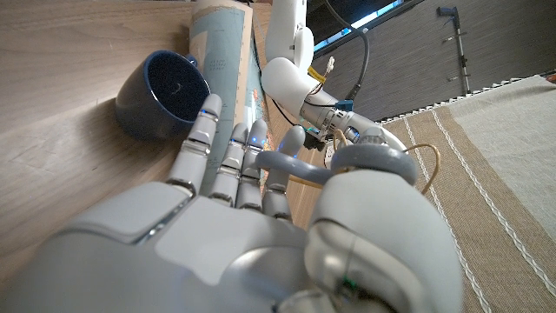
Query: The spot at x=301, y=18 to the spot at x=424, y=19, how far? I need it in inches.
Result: Roughly 69.7 inches
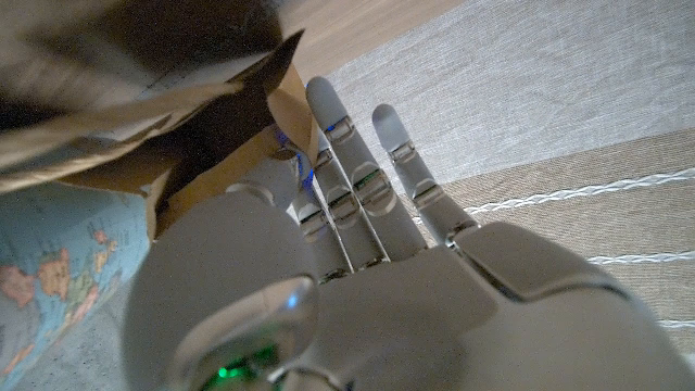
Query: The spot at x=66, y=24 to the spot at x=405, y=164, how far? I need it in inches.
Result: Roughly 6.1 inches
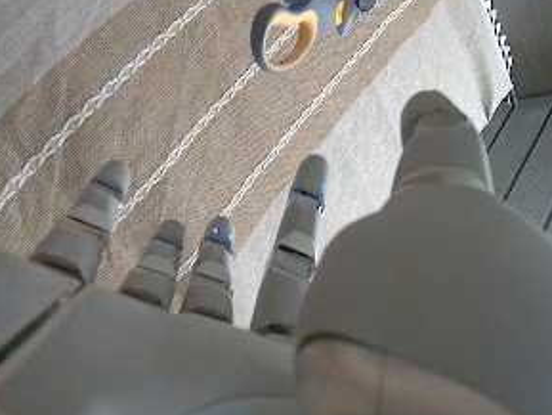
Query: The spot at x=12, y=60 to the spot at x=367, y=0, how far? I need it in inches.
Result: Roughly 15.0 inches
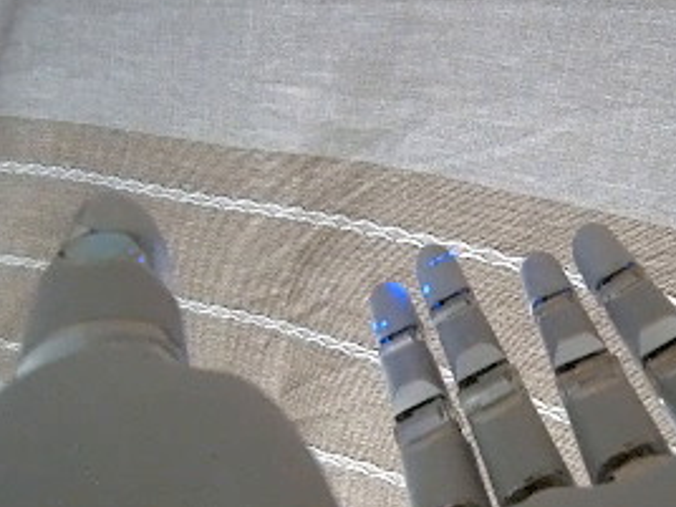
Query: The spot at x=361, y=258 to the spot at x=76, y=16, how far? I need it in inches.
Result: Roughly 16.6 inches
